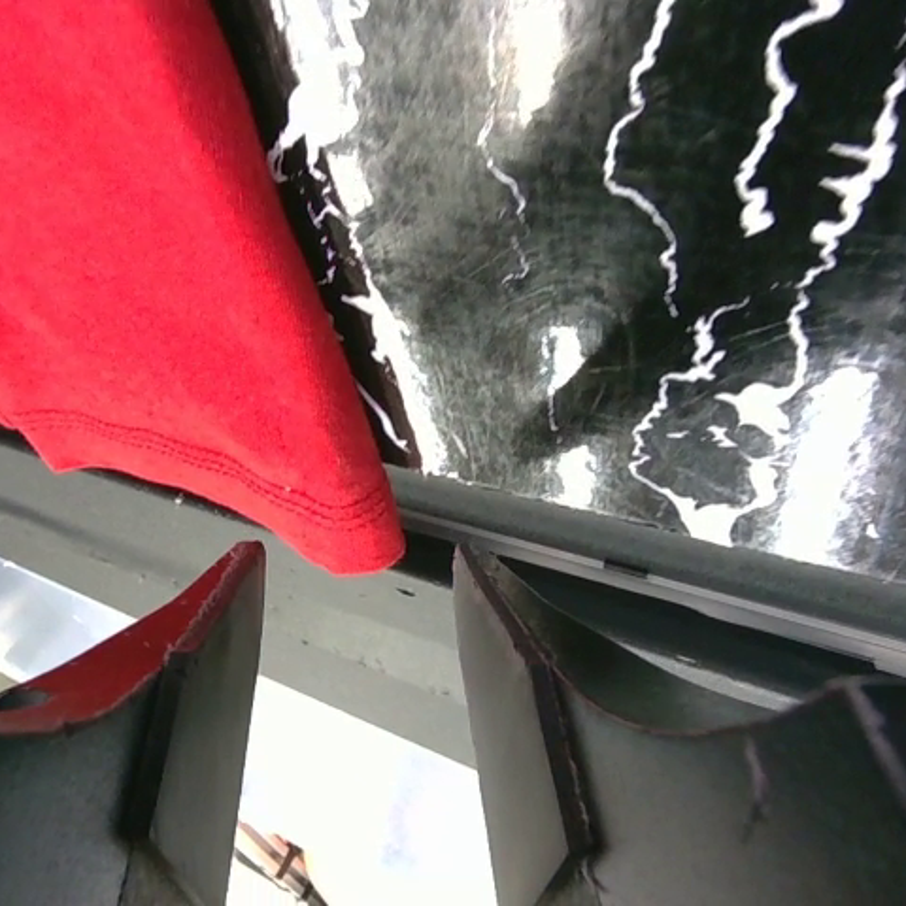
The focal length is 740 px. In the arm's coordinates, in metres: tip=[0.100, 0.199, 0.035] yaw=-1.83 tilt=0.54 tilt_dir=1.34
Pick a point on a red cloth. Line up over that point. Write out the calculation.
Red cloth: pixel (21, 227)
Going straight down, the gripper lands at: (420, 468)
Offset right in the picture ~ -0.096 m
Offset up in the picture ~ 0.035 m
Picture right, in the arm's axes = (cos(yaw), sin(yaw)) = (cos(-1.83), sin(-1.83)) = (-0.256, -0.967)
Picture up, in the arm's axes = (-sin(yaw), cos(yaw)) = (0.967, -0.256)
Move = offset right * picture right + offset up * picture up = -0.096 * (-0.256, -0.967) + 0.035 * (0.967, -0.256) = (0.058, 0.084) m
Target = tip + move = (0.100, 0.199) + (0.058, 0.084) = (0.158, 0.283) m
Length of the move = sqrt(0.058**2 + 0.084**2) = 0.102 m
Lined up before moving (within 0.02 m)? 0.102 >= 0.02, so no
